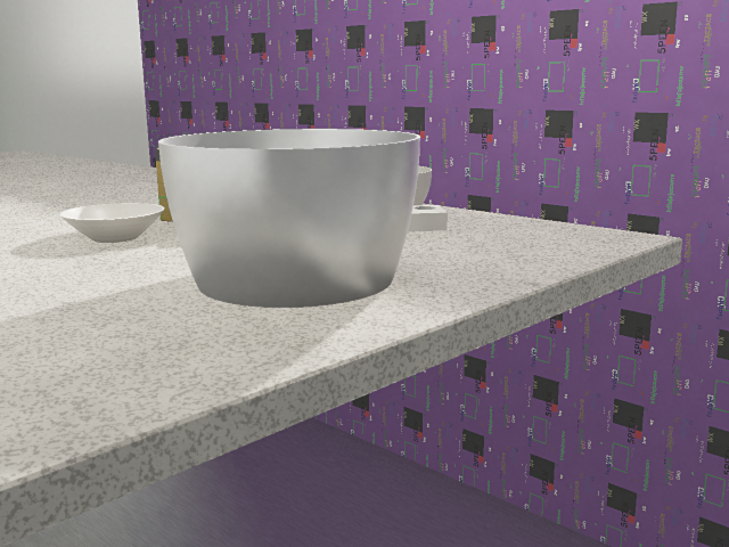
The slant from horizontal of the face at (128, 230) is 43°.
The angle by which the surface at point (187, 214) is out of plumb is 10°.
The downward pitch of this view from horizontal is 14°.
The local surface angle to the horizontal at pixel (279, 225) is 80°.
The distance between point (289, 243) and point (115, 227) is 33.1 cm.
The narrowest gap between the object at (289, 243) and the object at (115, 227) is 14.0 cm.
